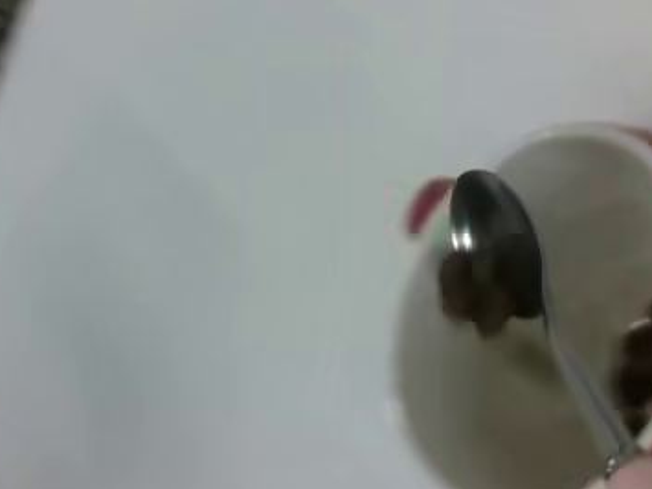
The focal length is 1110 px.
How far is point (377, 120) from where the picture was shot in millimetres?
414

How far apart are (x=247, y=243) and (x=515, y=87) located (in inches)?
5.82

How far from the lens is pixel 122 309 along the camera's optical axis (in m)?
0.541

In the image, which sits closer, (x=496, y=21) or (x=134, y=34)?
(x=496, y=21)

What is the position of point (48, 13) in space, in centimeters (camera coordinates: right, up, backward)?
(-17.8, 14.8, -71.2)

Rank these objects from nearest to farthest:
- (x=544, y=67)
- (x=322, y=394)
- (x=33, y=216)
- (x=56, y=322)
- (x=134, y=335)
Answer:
(x=544, y=67) < (x=322, y=394) < (x=134, y=335) < (x=56, y=322) < (x=33, y=216)

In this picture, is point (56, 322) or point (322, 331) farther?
point (56, 322)

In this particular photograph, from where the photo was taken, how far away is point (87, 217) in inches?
23.60

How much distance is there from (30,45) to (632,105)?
0.497 metres

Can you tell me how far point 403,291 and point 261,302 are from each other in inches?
8.20

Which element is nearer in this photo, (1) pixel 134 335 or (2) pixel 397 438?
(2) pixel 397 438

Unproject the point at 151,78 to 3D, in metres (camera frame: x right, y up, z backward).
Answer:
(-0.090, 0.086, -0.574)

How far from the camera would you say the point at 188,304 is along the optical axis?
493 mm

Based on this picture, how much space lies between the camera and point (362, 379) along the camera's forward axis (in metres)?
0.387

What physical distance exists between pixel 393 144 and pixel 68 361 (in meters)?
0.252

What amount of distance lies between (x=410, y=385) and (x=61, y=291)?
402 mm

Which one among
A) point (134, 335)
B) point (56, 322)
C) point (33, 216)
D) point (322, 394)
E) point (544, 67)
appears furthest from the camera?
point (33, 216)

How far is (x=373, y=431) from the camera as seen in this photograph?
1.234 ft

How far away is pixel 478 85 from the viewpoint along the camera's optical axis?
37.6cm

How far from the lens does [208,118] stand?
1.696 feet

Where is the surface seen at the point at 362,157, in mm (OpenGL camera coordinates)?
(14, 32, -416)

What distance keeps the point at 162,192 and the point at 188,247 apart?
0.146 feet

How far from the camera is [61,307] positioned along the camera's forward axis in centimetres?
59.8
